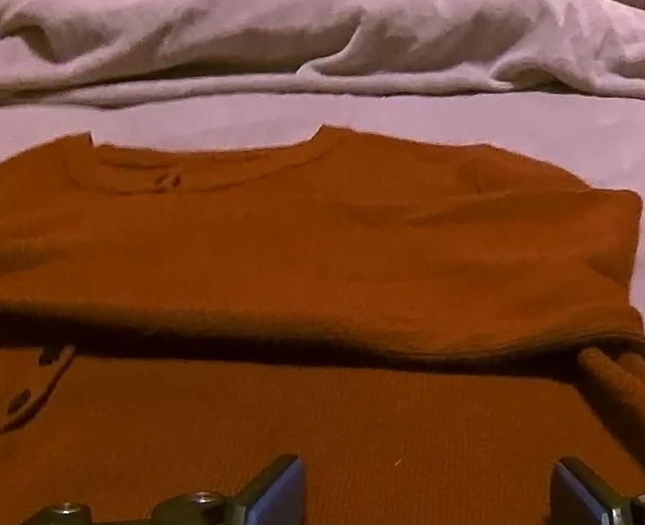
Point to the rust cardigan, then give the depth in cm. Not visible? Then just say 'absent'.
(x=267, y=427), 19cm

